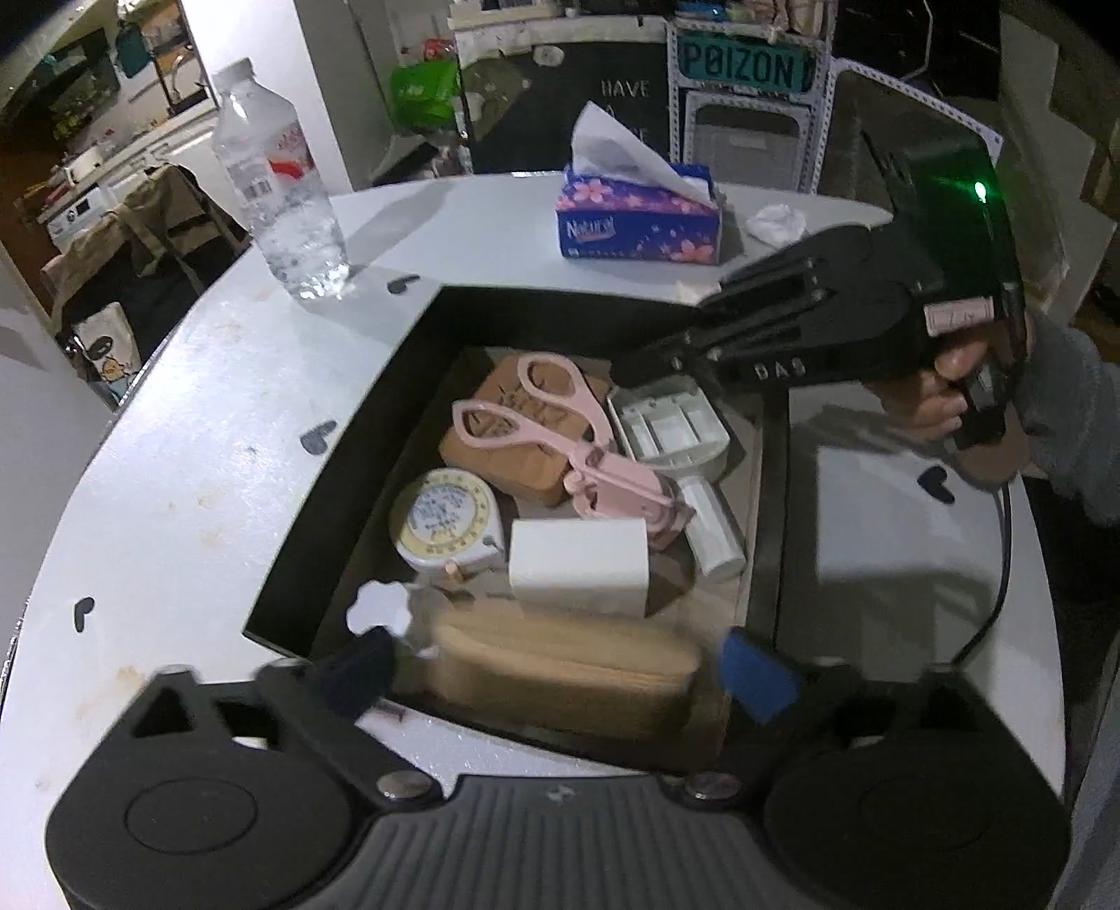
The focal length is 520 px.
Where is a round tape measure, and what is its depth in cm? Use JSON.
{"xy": [449, 519], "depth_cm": 23.1}
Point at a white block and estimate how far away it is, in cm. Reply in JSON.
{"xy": [578, 568], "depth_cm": 18.3}
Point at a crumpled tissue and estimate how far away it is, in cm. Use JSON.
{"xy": [778, 225], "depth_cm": 34.0}
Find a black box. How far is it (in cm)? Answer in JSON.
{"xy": [421, 330], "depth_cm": 23.6}
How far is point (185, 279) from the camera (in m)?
0.792
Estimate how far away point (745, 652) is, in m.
0.123
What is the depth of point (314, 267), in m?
0.360
